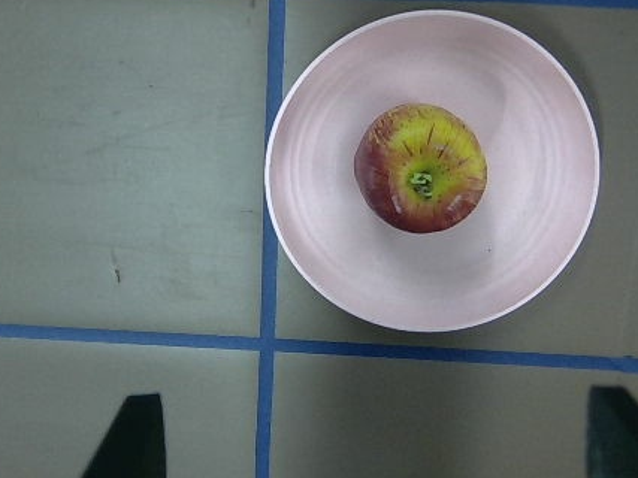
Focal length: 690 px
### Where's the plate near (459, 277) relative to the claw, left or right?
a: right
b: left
a: right

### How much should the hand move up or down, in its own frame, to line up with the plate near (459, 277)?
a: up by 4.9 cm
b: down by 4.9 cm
b: down by 4.9 cm

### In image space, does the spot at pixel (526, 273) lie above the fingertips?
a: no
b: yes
b: yes

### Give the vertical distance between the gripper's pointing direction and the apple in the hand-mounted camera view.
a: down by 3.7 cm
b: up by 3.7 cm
b: up by 3.7 cm

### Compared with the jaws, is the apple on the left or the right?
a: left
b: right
b: right

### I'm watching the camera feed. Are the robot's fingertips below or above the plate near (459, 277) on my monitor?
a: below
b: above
a: below

